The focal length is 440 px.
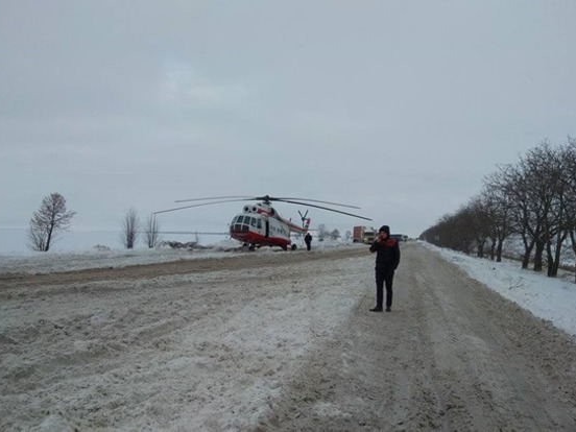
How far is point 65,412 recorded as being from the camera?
3961mm

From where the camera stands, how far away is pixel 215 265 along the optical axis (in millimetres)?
18914

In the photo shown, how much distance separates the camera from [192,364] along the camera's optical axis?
17.3 feet

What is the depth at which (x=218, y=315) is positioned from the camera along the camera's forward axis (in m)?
8.16

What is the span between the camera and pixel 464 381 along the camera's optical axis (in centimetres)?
539

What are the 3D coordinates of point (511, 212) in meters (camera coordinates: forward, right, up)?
(41.40, 21.11, 0.33)

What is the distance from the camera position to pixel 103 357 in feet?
18.0

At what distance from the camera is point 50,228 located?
171 feet

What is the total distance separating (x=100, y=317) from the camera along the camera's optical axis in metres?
7.42

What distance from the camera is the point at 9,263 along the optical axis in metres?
18.5

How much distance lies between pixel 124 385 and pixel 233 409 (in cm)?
125

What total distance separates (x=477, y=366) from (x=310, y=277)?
9453 mm

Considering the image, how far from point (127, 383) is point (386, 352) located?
365 cm

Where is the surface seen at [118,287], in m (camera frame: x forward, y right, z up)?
(11.23, -4.25, -1.80)

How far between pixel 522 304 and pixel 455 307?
3.30 metres

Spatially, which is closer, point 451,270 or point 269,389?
point 269,389

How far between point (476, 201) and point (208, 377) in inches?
2864

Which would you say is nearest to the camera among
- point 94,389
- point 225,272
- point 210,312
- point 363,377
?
point 94,389

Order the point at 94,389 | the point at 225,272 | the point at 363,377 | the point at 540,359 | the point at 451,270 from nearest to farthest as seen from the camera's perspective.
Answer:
the point at 94,389 < the point at 363,377 < the point at 540,359 < the point at 225,272 < the point at 451,270

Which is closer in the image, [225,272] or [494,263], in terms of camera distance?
[225,272]

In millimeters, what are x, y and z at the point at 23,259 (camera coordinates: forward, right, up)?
(20957, -12322, -2024)

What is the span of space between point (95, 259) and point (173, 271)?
8417 mm
